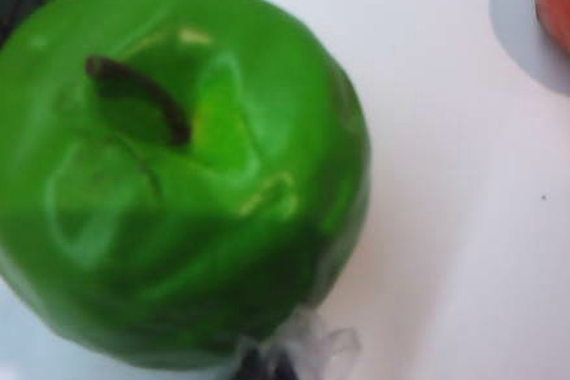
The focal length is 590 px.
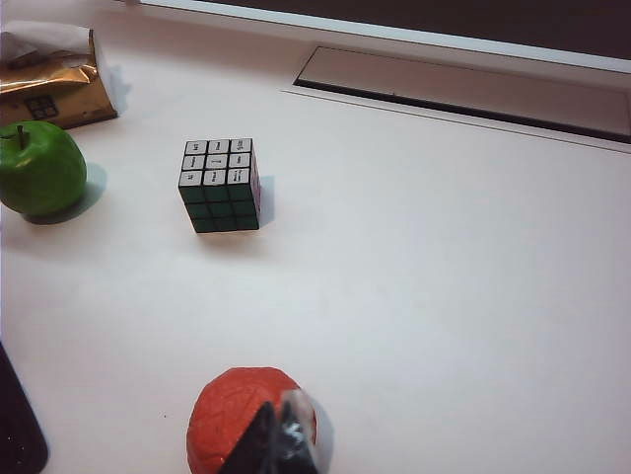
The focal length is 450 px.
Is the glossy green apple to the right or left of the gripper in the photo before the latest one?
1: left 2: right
1
